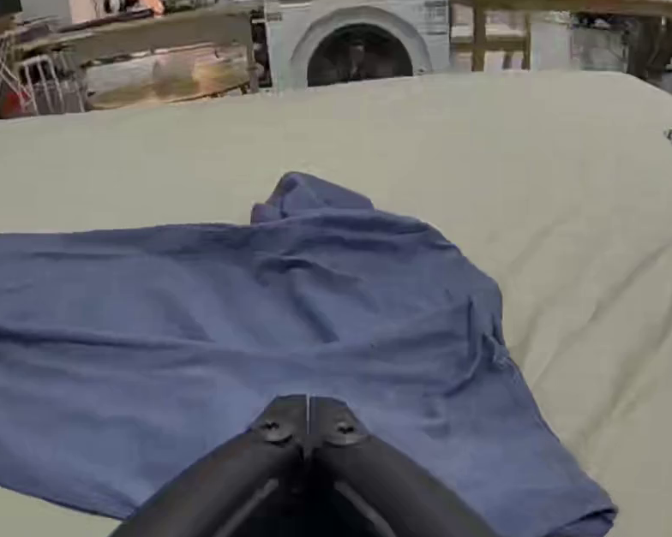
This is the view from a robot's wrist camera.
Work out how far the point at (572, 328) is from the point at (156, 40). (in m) About 1.673 meters
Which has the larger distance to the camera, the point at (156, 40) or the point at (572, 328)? The point at (156, 40)
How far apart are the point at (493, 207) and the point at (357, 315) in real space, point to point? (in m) About 0.234 meters
